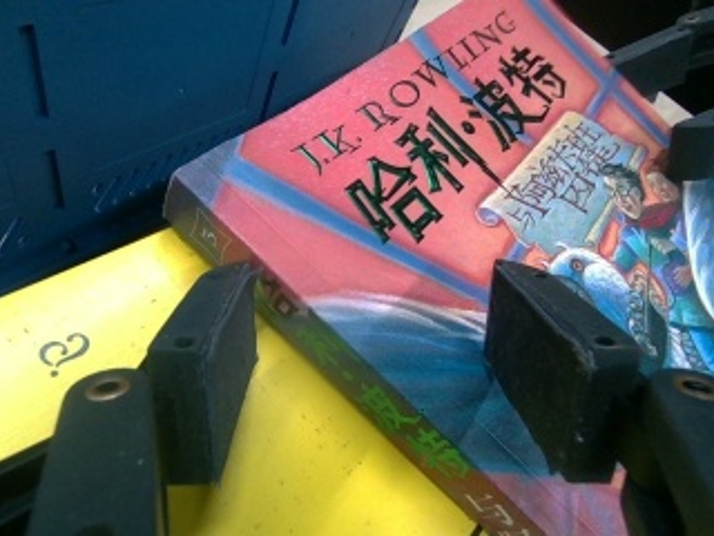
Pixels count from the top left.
### Quick check: how far is pixel (x=117, y=242) from pixel (x=65, y=374)?
(1) 38.5 centimetres
(2) 8.9 centimetres
(3) 18.5 centimetres
(2) 8.9 centimetres

### What is the distance between pixel (x=195, y=349) and pixel (x=608, y=409), measured point to point?
(1) 11.1 centimetres
(2) 5.9 centimetres
(2) 5.9 centimetres

### How distant is pixel (x=137, y=106) from pixel (x=402, y=353)?
(1) 30.7 centimetres
(2) 17.6 centimetres
(3) 5.8 centimetres
(4) 10.1 centimetres
(4) 10.1 centimetres

